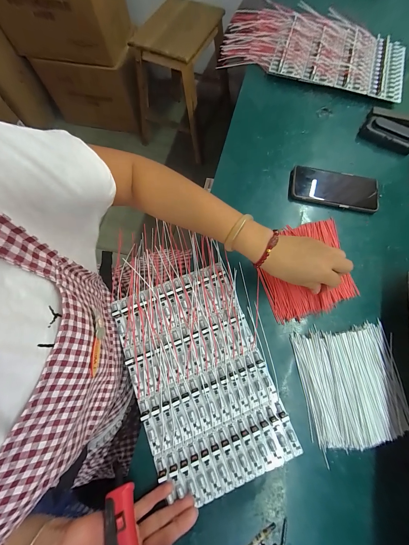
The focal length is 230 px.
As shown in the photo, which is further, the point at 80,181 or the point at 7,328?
the point at 80,181

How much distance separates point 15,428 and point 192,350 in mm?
213

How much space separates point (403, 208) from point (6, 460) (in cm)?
65.1

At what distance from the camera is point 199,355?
0.345m

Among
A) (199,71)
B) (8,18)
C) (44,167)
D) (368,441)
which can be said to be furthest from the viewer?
(199,71)

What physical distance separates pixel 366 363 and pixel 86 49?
1.505 meters

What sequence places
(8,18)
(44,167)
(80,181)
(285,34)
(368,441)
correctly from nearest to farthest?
(44,167)
(80,181)
(368,441)
(285,34)
(8,18)

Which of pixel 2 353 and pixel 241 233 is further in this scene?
pixel 241 233

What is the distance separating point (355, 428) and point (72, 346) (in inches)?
14.54

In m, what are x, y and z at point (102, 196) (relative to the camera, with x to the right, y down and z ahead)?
(-0.120, -0.091, 0.267)

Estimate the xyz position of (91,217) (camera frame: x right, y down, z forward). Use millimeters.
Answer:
(-143, -70, 285)

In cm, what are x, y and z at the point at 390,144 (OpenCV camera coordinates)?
(38.1, -26.3, 46.0)

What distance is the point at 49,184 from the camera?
21.0cm

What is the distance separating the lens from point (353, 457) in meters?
0.314

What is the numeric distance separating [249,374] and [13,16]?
1591mm

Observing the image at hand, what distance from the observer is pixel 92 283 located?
0.309 metres

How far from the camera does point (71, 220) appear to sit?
0.834 feet

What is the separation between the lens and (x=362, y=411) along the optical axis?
313mm

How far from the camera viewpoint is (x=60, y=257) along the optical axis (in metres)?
0.219

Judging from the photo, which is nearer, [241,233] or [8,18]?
[241,233]

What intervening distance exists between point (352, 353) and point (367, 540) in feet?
0.748

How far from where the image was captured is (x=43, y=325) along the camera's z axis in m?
0.193

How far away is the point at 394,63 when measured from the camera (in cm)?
50.9
